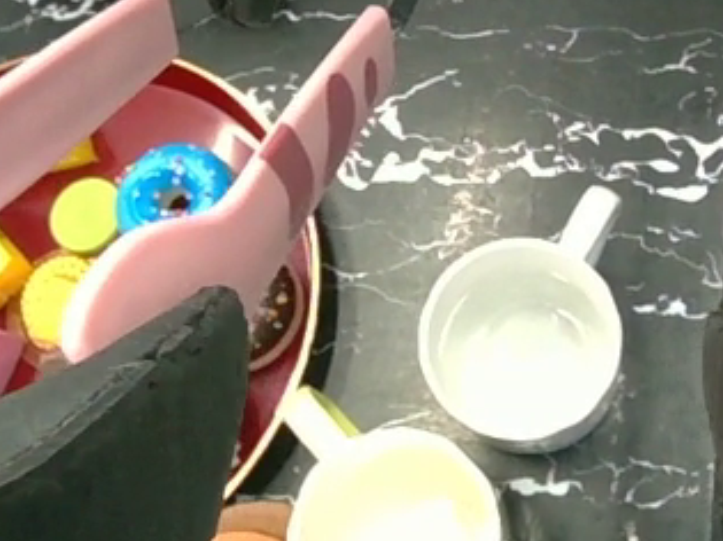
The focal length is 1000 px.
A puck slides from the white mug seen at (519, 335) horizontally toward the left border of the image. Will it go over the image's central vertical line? yes
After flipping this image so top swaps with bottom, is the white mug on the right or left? right
